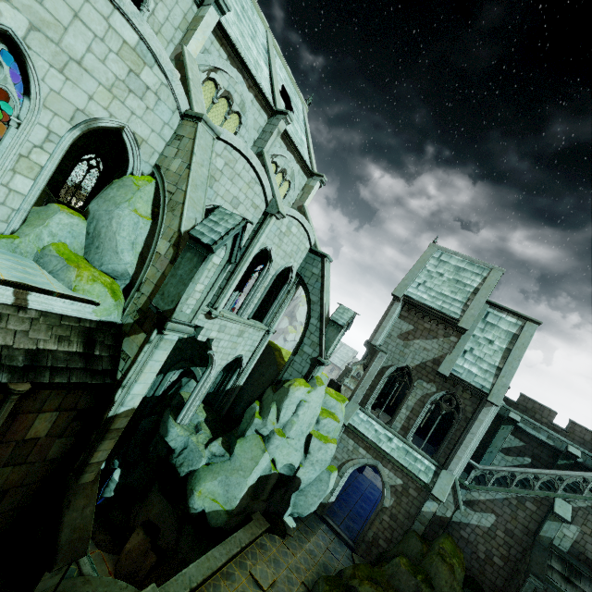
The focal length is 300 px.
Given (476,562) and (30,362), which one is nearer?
(30,362)

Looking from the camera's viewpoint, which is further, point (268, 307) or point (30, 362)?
point (268, 307)

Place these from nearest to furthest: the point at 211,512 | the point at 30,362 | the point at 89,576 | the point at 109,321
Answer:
the point at 30,362 → the point at 109,321 → the point at 89,576 → the point at 211,512

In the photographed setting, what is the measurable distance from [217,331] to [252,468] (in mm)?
7502

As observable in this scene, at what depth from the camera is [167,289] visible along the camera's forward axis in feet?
26.6

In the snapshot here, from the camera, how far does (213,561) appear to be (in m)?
12.4

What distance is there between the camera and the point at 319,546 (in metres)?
17.6

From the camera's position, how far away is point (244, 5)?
16.7 meters

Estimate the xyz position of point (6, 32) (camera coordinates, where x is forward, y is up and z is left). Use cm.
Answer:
(669, 595, 655)

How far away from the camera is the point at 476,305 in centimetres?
2019

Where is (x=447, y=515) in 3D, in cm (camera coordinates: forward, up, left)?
(1781, -1322, -910)

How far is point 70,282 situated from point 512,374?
22.9m

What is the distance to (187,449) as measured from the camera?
56.2 ft

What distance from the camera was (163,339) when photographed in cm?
808

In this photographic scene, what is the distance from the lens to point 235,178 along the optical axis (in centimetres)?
1324

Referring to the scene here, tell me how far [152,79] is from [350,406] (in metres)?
20.8

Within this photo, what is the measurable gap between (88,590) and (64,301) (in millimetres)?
9276

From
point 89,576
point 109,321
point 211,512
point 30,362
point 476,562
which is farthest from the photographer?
point 476,562

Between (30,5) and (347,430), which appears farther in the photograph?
(347,430)

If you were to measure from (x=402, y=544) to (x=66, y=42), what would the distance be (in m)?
25.6

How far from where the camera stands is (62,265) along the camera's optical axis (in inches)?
321

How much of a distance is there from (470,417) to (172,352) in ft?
71.1

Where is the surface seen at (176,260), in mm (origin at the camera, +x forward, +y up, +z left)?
(8414, 1012, 3405)
